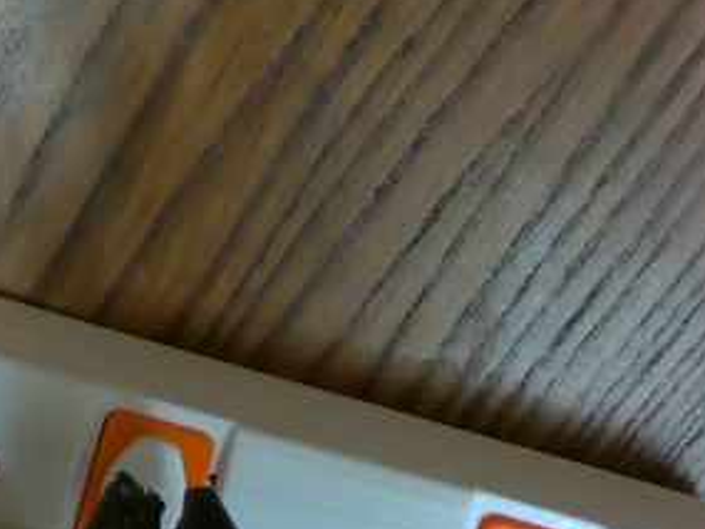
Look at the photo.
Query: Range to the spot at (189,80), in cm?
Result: 11.1 centimeters
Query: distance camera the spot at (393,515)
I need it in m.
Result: 0.115 meters
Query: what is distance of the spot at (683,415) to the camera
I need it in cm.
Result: 14.4 centimeters
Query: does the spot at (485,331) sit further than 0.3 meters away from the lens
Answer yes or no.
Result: No
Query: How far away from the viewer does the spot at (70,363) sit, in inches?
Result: 4.2 inches
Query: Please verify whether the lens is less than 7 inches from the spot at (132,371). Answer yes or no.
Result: Yes
